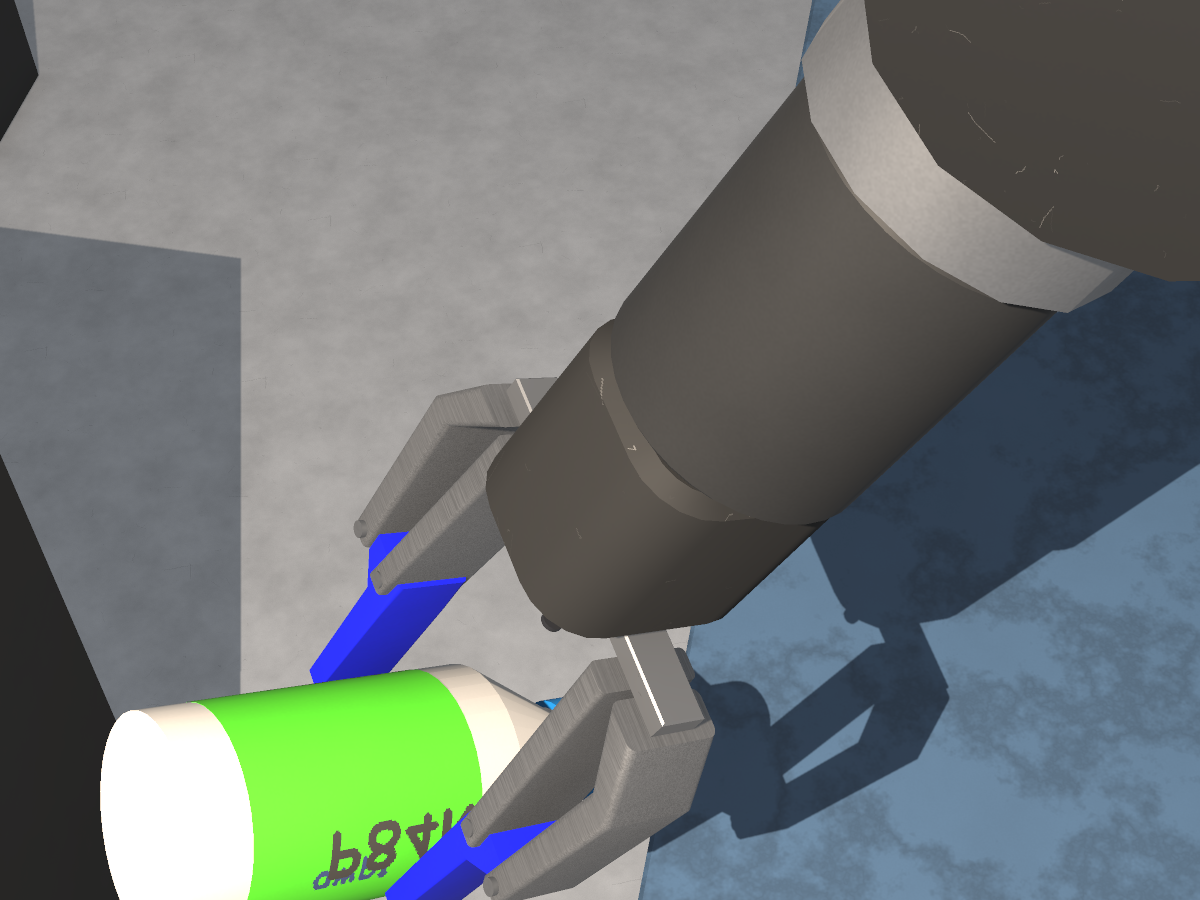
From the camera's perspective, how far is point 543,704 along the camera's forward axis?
0.53 m

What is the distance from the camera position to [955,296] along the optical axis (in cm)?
30.8

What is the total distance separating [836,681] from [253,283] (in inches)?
61.60

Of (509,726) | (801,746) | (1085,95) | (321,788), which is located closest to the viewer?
(1085,95)

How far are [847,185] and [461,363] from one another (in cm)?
187.1

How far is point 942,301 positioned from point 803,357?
0.03 meters

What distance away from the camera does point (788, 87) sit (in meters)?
2.46

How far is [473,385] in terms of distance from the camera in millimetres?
2144

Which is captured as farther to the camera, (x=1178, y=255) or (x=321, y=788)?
(x=321, y=788)

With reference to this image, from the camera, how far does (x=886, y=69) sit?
0.28 m

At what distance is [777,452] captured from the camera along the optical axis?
341mm

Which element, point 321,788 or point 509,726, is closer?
point 321,788

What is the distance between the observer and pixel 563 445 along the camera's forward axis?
375 millimetres

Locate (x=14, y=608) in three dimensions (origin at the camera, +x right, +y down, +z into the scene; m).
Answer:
(-0.347, 0.094, 1.103)

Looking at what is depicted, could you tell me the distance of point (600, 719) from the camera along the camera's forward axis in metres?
0.41

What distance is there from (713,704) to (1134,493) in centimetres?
22.9

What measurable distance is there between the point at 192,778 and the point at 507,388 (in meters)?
0.12

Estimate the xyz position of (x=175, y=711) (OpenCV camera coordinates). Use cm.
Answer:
(-10.5, 6.4, 46.0)

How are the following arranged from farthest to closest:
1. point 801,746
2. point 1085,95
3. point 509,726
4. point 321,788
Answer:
point 801,746
point 509,726
point 321,788
point 1085,95

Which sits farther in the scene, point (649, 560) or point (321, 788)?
point (321, 788)

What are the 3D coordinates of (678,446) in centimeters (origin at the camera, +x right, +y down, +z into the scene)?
(1.5, -0.1, 34.9)

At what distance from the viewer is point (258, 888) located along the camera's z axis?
0.45m

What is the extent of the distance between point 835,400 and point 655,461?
1.68 inches
